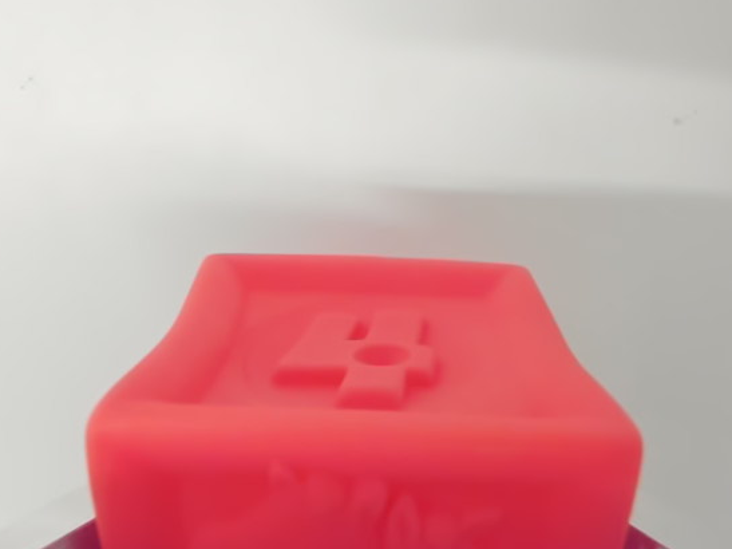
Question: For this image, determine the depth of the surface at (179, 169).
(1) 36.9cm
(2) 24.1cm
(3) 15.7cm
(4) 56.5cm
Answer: 3

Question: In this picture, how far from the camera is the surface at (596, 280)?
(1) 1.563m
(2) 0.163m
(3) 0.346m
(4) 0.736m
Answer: 2

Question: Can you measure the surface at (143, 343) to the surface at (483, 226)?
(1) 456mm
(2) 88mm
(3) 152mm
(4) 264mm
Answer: 2

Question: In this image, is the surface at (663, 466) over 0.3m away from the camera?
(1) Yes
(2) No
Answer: 2

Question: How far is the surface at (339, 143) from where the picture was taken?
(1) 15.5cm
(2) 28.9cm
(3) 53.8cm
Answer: 1

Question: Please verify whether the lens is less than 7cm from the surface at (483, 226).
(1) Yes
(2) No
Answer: 2

